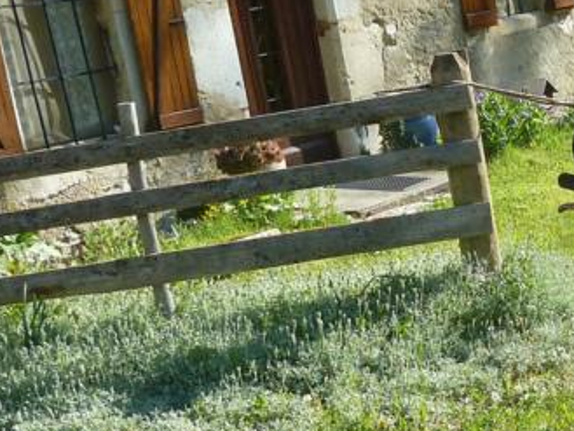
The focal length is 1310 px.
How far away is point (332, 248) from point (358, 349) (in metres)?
0.67

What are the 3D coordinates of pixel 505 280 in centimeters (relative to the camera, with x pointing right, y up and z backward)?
(104, -31, -623)

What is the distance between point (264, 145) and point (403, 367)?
479 centimetres

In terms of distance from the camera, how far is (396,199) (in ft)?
32.1

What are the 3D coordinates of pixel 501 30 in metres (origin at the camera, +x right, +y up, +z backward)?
(2.05, 1.77, -12.47)

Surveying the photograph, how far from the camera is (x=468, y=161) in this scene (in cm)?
632

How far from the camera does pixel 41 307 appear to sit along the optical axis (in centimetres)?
666

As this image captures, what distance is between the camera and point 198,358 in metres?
6.01

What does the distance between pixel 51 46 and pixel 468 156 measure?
4.17m

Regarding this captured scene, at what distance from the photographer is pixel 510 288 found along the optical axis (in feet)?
20.2

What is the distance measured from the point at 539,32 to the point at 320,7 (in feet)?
9.94

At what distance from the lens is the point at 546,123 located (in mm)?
12112

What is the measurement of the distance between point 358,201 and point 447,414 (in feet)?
15.9

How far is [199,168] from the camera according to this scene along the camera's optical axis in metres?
10.1

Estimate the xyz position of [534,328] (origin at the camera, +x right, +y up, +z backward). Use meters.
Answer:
(1.12, -0.51, -5.87)

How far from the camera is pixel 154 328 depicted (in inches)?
254

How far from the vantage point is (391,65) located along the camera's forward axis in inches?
450
